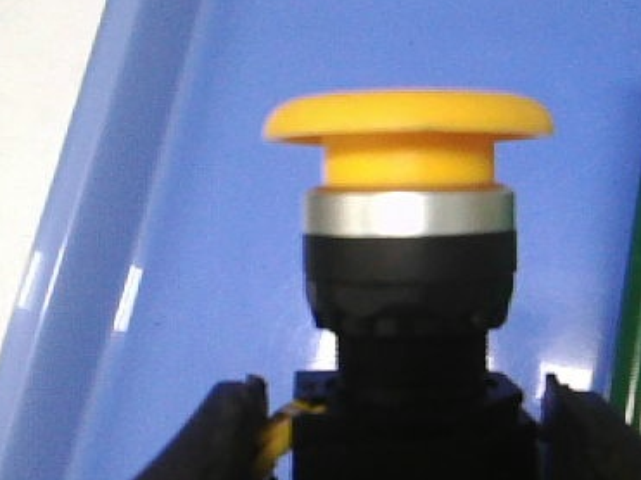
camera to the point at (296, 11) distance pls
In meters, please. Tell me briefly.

The distance from the camera to the point at (296, 11) is 0.346m.

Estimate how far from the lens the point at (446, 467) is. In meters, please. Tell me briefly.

The z-distance from the camera to the point at (446, 467) is 0.108m.

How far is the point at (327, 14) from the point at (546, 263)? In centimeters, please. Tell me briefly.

The segment joining the point at (327, 14) and the point at (546, 263) has a length of 13.4cm.

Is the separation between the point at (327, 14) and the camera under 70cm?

Yes.

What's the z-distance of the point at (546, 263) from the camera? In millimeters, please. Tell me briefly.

The point at (546, 263) sits 296mm from the camera.

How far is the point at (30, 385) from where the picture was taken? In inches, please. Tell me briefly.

In this image, the depth of the point at (30, 385) is roughly 11.6in.

